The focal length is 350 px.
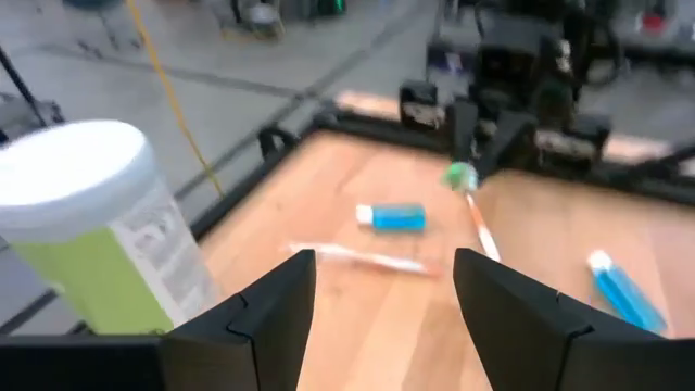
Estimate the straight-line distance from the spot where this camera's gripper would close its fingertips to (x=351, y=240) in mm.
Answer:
359

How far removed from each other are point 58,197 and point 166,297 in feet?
0.397

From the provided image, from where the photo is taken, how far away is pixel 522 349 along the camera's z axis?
0.071 metres

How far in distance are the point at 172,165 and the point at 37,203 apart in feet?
7.307

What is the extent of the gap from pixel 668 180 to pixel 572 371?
630mm

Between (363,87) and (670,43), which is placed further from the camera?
(363,87)

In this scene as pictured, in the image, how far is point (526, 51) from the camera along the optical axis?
261mm

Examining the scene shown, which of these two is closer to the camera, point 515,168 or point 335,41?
point 515,168

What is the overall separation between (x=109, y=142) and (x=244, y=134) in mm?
2357

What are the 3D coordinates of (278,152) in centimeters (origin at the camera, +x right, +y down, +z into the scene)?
(-12.3, -7.9, 60.2)

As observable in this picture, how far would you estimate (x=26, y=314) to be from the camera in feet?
4.640

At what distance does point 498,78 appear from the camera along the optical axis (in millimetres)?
298

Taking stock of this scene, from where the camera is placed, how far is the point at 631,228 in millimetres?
466

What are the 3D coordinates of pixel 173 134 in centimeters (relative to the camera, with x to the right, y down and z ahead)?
(-127.6, -46.7, 251.8)

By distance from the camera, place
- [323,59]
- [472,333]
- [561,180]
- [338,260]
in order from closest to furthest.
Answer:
1. [472,333]
2. [338,260]
3. [561,180]
4. [323,59]

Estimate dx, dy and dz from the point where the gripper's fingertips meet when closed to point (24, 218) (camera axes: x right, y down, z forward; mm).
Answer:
(-203, -7, 97)

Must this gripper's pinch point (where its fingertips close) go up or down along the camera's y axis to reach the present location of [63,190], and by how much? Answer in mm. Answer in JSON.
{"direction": "up", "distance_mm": 24}

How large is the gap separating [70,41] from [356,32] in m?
3.299

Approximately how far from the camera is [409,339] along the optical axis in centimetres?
35.7

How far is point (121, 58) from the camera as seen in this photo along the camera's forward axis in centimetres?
377.5

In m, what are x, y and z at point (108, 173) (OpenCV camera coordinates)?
(-0.157, -0.017, 0.226)

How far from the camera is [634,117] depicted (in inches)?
94.15

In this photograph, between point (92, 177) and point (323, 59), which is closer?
point (92, 177)

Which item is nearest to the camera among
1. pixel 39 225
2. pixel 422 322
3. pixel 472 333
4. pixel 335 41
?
pixel 472 333

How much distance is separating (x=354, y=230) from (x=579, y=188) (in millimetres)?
353

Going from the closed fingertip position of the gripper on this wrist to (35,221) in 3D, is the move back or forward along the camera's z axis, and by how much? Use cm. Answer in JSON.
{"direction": "forward", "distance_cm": 9.9}

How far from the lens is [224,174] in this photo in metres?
2.142
